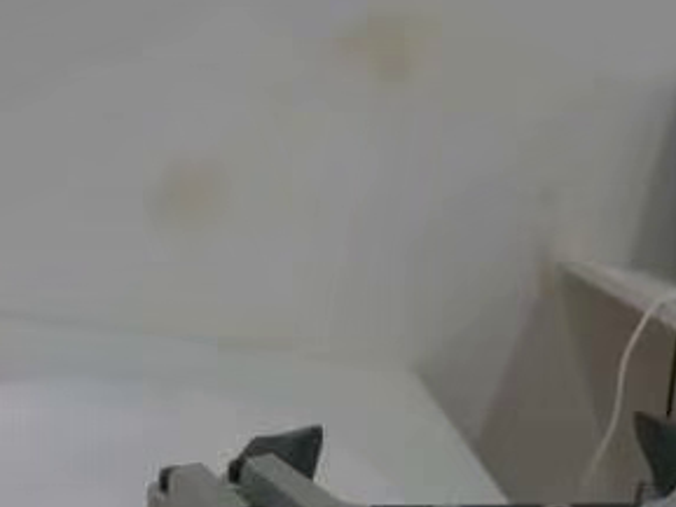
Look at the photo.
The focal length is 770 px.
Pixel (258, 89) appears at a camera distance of 743 mm.
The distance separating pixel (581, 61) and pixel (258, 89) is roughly 341 mm.
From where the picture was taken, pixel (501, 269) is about 827 mm away.
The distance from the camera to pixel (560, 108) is 804 mm.
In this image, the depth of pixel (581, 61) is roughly 798 mm.
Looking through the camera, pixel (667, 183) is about 846 mm away.
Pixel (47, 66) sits 711 mm from the camera.
